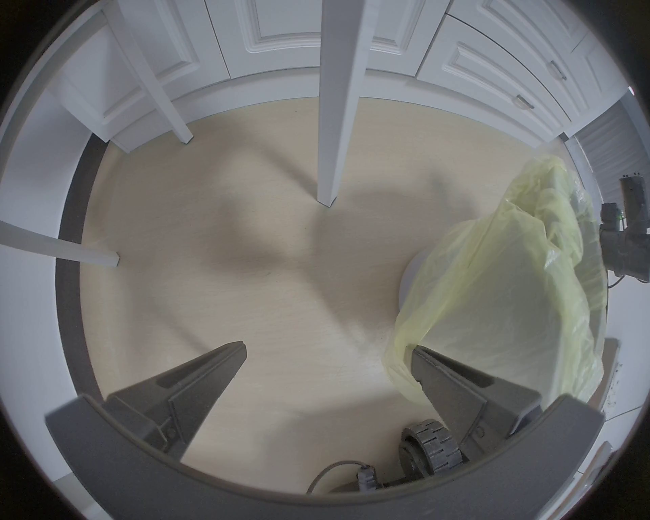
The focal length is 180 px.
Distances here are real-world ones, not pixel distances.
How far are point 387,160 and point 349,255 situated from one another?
0.702 feet

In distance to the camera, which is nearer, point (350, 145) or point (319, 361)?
point (319, 361)

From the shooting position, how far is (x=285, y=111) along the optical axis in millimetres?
315

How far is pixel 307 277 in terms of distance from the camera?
0.27m

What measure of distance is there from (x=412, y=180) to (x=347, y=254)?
0.21 meters

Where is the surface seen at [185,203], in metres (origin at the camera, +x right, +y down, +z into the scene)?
(-0.272, -0.113, 0.276)

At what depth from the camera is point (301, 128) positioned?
0.31 m

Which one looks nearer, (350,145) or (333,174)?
(333,174)

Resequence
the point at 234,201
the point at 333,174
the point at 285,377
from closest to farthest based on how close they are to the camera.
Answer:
the point at 333,174 < the point at 285,377 < the point at 234,201

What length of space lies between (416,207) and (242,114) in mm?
437

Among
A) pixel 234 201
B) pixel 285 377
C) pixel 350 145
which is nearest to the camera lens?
pixel 285 377

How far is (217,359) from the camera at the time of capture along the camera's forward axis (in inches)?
2.70

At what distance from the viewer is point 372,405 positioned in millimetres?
245

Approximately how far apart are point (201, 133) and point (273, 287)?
40.1 cm

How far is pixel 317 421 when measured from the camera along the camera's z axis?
237mm

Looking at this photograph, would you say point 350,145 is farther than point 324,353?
Yes

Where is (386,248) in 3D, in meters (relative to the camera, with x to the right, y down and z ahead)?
(0.102, -0.021, 0.283)

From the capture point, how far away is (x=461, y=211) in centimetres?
30.7

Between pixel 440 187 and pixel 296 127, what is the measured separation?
1.079 feet

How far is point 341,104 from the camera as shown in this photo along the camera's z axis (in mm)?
100

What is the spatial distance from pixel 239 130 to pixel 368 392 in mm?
572

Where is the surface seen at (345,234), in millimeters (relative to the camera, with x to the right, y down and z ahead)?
(34, -43, 281)

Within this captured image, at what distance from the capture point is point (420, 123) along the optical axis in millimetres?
334
